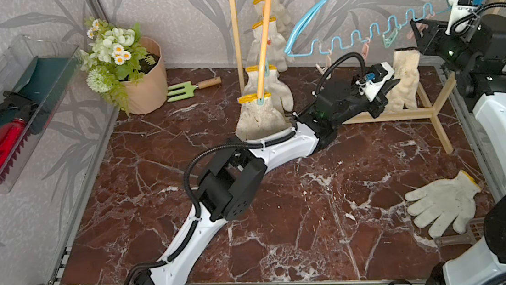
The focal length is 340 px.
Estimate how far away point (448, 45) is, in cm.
69.4
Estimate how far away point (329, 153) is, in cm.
100.7
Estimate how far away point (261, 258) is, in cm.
82.2
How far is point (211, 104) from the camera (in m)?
1.130
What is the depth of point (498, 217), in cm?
48.5
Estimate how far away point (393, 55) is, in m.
0.825
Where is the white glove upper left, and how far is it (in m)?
(278, 12), 0.958 m
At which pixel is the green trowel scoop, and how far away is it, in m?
(32, 104), 0.676 m
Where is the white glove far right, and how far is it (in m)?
(437, 203), 0.907 m
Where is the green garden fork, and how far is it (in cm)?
(186, 90), 116.2 cm
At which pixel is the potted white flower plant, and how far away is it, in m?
(128, 66), 0.887 m
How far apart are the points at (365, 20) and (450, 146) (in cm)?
47.3
